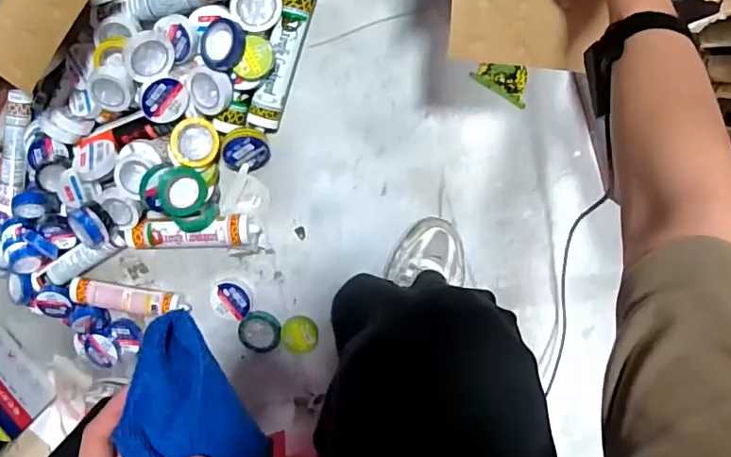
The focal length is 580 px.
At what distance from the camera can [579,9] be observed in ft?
1.816

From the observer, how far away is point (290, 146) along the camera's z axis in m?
0.837

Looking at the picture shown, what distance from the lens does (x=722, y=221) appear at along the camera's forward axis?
0.288 meters

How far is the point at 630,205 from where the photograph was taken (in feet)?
1.166

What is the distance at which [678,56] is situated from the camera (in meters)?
0.347

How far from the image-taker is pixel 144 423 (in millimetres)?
296

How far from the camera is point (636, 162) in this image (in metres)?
0.346

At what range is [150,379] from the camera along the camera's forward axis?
0.300 meters
